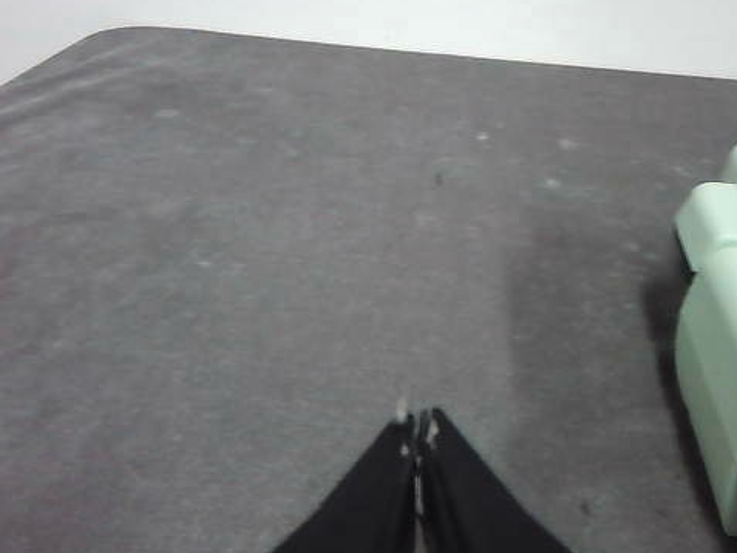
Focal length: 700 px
The image puts pixel [575, 59] at a depth of 25.8 inches.
Measured from the camera, pixel [473, 444] is 10.7 inches away.
Depth comparison of pixel [203, 357] and pixel [28, 186]: the farther is pixel [28, 186].
For pixel [56, 318] versus pixel [104, 209], the deeper object is pixel [104, 209].
The camera is separated from pixel [734, 410] by 8.7 inches.
